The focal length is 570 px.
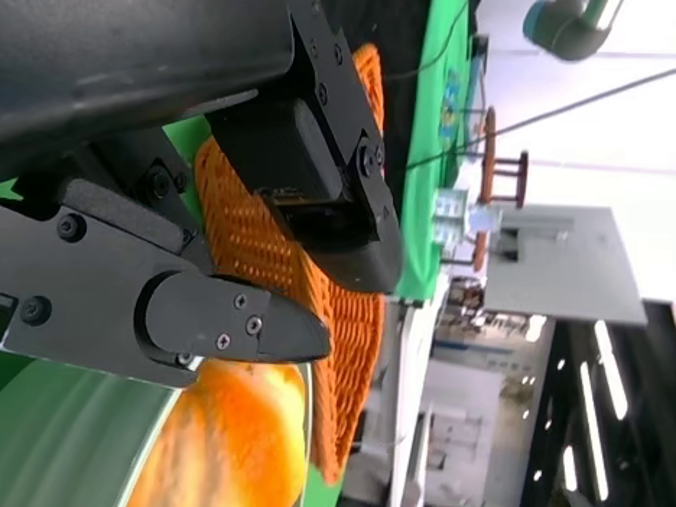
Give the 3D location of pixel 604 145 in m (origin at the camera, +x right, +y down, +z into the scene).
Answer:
(0.992, -0.406, 2.134)

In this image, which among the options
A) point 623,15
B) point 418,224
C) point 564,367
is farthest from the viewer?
point 564,367

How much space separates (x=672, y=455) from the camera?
535.5 cm

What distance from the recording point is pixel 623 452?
19.362 feet

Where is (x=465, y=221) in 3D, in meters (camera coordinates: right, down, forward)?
(0.237, -0.060, 1.067)

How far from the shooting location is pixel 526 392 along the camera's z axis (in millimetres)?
6308

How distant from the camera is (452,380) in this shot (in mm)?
6530

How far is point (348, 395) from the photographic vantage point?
50.6 centimetres

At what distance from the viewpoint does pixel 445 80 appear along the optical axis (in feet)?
3.258

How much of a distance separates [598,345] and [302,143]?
21.398 ft

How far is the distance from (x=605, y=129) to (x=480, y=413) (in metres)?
4.920

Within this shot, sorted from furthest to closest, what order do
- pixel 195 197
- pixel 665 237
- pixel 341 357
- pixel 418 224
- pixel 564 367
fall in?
pixel 564 367 > pixel 665 237 > pixel 418 224 > pixel 341 357 > pixel 195 197

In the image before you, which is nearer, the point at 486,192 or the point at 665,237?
the point at 486,192

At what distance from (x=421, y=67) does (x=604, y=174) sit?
1608mm

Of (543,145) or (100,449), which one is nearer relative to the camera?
(100,449)

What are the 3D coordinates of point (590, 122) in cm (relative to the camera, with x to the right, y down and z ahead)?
(91.8, -48.1, 208.1)

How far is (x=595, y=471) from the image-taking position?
5986 mm

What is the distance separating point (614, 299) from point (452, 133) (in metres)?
0.659

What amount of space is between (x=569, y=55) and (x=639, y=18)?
56.2 centimetres

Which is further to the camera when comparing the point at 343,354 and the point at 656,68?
the point at 656,68

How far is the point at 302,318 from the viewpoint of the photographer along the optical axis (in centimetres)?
14.7

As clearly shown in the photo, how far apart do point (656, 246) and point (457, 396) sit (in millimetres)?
4399

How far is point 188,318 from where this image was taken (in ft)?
0.354
